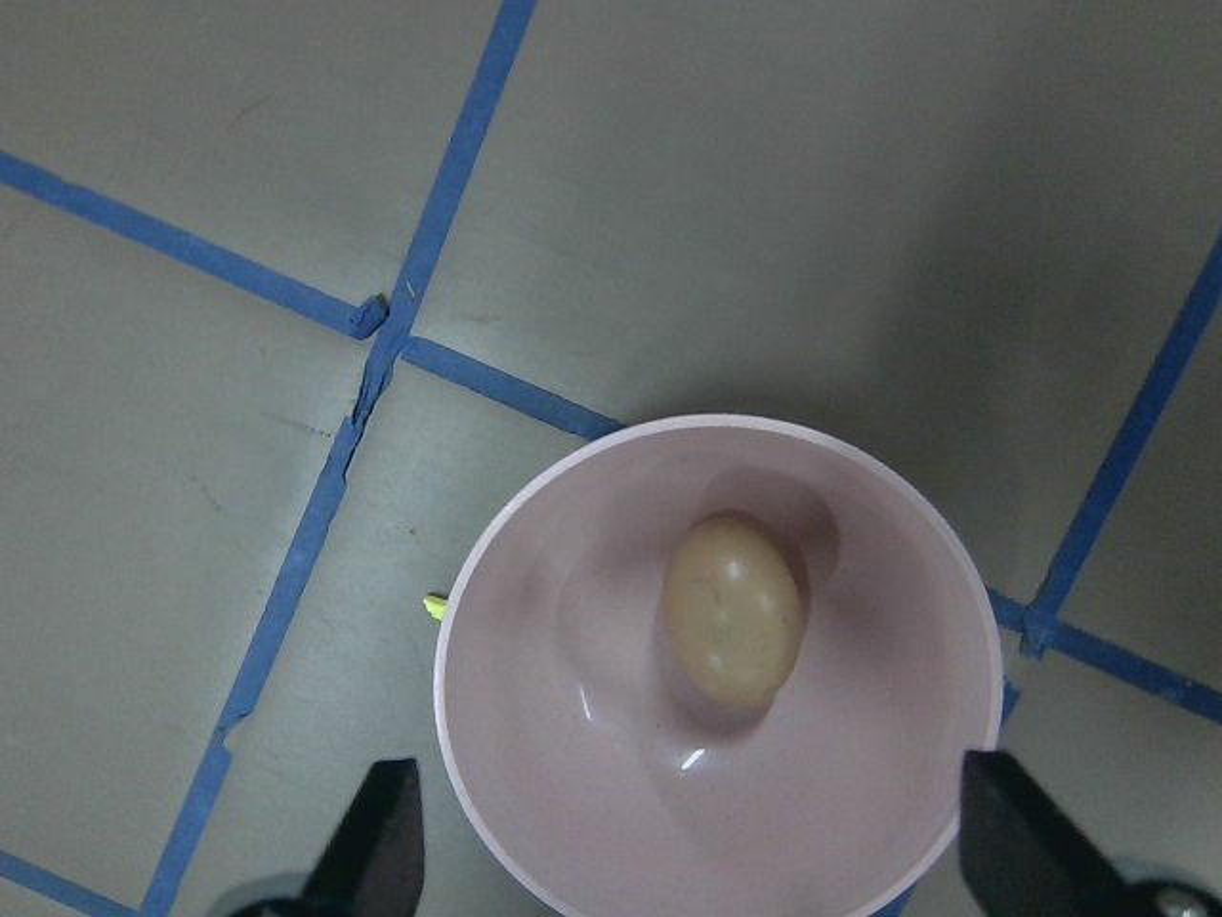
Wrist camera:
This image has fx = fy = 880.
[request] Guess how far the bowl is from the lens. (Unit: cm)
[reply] 28.2 cm or so.
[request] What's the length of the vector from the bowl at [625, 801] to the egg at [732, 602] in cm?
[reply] 7.8 cm or so.
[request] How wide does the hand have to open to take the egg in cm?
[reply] Just about 4.1 cm.
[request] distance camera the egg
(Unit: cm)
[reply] Somewhere near 25.9 cm.
